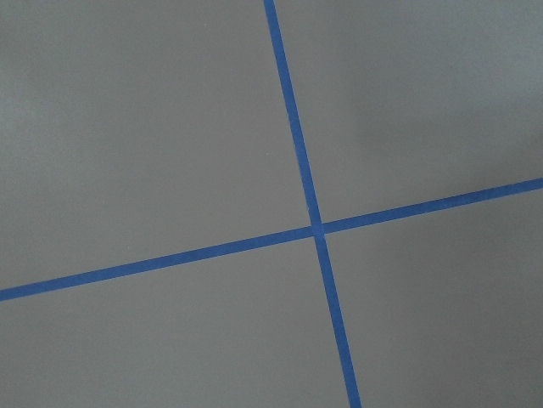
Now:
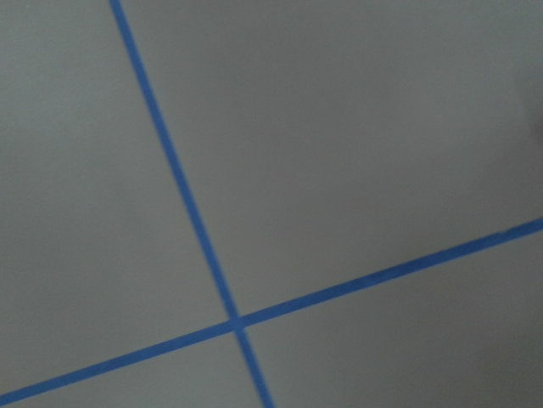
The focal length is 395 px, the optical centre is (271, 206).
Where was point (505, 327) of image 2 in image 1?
out of view
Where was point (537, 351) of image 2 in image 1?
out of view
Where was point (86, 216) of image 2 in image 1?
[183, 110]
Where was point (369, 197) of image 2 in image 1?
[453, 130]
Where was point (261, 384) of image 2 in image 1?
[333, 289]
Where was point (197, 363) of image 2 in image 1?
[273, 263]
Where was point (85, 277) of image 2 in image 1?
[171, 168]
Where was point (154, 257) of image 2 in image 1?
[245, 157]
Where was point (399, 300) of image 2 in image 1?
[469, 224]
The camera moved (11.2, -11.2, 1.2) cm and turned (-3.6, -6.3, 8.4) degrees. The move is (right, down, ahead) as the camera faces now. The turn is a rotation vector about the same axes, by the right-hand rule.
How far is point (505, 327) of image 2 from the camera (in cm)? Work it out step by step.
Match in image 1: out of view, so can't triangulate
Estimated depth ~ 31.5 cm
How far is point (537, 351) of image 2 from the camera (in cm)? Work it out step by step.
Match in image 1: out of view, so can't triangulate
Estimated depth ~ 31.2 cm
